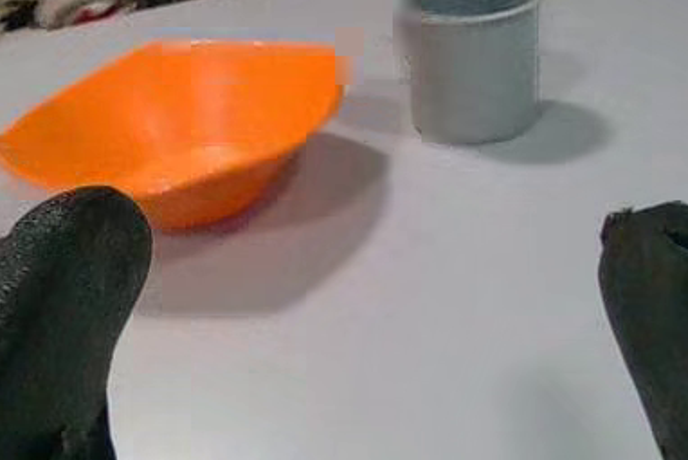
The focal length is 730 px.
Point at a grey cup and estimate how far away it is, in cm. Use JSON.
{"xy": [470, 53], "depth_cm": 39.9}
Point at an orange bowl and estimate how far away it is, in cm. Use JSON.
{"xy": [172, 118], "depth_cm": 46.3}
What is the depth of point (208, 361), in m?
0.302
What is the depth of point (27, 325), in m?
0.066
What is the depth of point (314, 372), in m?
0.290
